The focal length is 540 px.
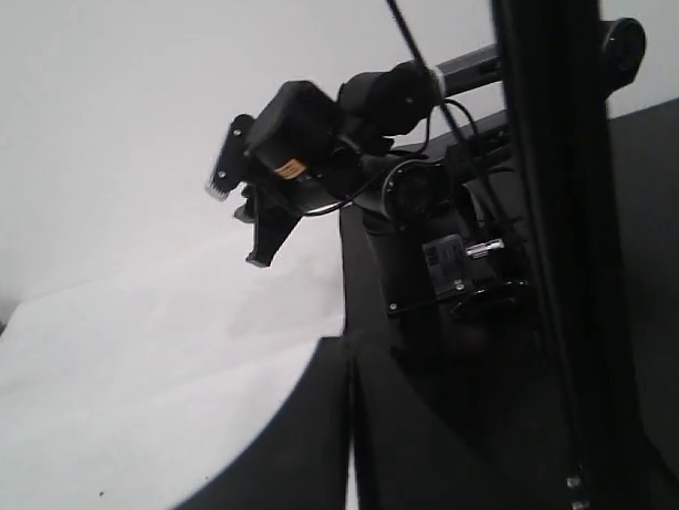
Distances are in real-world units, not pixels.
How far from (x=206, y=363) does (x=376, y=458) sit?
1.888 feet

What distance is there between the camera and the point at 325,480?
0.068 m

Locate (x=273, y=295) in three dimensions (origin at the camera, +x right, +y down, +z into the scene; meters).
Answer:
(-0.084, 0.052, 0.700)

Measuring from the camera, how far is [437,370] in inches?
18.64

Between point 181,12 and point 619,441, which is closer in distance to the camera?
point 619,441

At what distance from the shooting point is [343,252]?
0.735 m

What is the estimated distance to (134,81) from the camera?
803 millimetres

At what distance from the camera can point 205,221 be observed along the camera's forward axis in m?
0.904

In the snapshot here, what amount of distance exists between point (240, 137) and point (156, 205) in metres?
0.453

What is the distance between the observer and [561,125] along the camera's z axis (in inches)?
7.43

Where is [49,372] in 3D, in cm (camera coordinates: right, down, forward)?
(-38.9, 15.6, 75.1)

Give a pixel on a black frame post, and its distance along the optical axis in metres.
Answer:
(553, 207), 0.207 metres

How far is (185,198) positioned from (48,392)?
0.340 metres

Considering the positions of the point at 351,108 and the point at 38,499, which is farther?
the point at 38,499

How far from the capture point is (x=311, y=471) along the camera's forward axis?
0.231 ft

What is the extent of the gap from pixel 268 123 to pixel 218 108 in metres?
0.427

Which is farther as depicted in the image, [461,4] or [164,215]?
[164,215]

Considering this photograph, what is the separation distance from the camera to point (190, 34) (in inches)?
30.62
